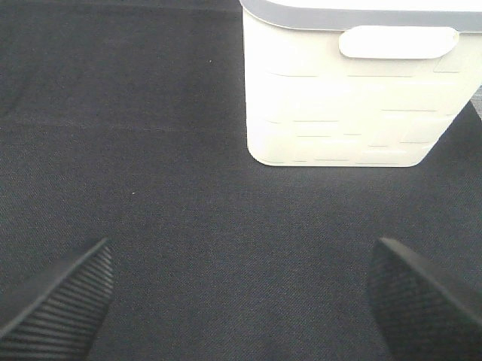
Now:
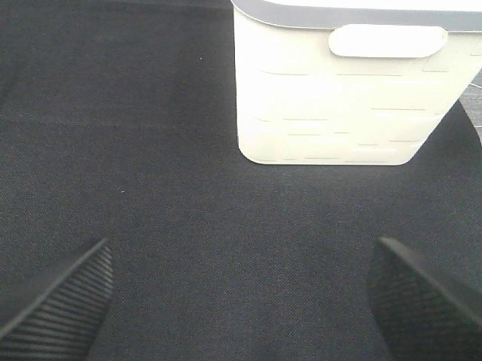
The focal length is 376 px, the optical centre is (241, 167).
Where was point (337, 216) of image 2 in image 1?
[347, 218]
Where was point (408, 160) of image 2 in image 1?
[419, 162]
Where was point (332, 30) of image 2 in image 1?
[342, 32]
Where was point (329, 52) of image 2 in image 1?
[339, 53]
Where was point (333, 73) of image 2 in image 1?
[343, 74]
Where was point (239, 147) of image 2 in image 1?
[248, 149]
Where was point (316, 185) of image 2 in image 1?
[326, 187]
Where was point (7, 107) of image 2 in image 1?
[20, 110]
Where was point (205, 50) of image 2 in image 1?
[214, 53]
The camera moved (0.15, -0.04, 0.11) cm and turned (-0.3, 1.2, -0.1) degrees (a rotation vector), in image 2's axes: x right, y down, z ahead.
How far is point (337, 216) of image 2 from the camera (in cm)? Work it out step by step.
Match in image 1: (347, 218)
Lens distortion: small
Corrected for the turn = (347, 218) rotated by (0.3, -1.2, 0.1) degrees = (338, 216)
Parallax in x = 338 − 337 = 1 px, too small to triangulate
Depth ≈ 40.9 cm
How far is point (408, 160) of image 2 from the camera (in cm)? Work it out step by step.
Match in image 1: (419, 162)
Lens distortion: small
Corrected for the turn = (419, 162) rotated by (0.3, -1.2, 0.1) degrees = (409, 160)
Parallax in x = 409 − 408 = 1 px, too small to triangulate
Depth ≈ 46.4 cm
